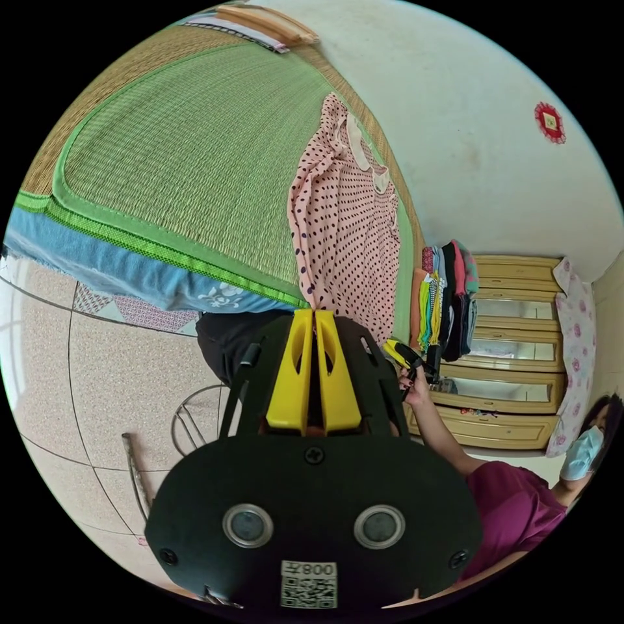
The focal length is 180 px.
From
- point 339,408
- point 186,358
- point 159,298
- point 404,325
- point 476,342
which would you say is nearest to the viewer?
point 339,408

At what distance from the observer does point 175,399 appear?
22.22 inches

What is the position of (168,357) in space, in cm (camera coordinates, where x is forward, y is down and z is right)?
(55.1, 14.8, -54.3)

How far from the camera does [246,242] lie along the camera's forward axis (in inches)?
7.38

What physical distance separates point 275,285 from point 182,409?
73.1 cm

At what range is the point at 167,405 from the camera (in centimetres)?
53.6

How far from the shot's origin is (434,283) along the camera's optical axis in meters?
0.846

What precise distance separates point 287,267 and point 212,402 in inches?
29.20

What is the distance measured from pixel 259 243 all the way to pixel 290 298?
80 mm

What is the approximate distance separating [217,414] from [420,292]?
116.3 cm

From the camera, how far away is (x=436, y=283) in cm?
83.6

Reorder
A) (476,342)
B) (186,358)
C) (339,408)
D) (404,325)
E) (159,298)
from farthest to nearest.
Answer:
(476,342), (404,325), (186,358), (159,298), (339,408)

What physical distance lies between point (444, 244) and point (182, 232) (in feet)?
6.605

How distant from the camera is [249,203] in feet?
0.607

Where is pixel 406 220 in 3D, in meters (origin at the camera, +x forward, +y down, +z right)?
(0.845, -0.534, 0.511)

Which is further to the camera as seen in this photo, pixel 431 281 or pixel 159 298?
pixel 431 281

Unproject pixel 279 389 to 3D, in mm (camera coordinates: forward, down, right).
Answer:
(72, 29, -14)

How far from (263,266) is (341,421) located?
0.619 ft

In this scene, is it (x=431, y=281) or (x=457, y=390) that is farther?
(x=457, y=390)

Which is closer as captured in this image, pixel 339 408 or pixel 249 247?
pixel 339 408

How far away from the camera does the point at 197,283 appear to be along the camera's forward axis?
0.169 metres

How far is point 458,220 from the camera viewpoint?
1.081m

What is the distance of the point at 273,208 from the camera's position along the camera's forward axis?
0.698 feet
